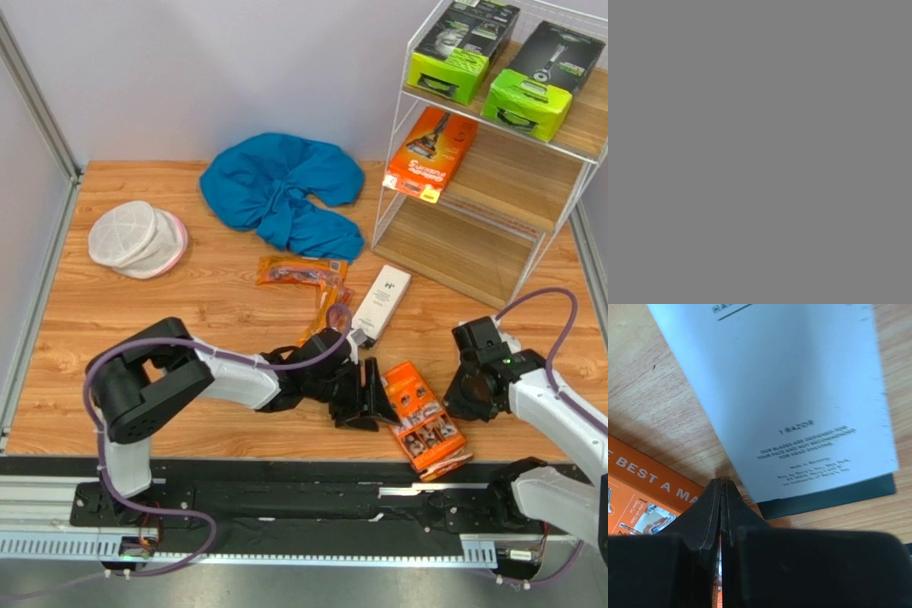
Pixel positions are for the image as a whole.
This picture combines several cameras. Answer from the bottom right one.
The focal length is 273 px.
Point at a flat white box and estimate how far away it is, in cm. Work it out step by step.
Pixel: (783, 399)
Edge pixels: (705, 412), (882, 383)
Span in the image = sqrt((882 - 705)**2 + (412 - 383)**2) = 179 px
True span ~ 5.5 cm
Depth = focal length * true span / span in the image = 273 * 5.5 / 179 = 8.4 cm
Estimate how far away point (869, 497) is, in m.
0.104
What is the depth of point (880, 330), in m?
0.102
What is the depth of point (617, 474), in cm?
13.2
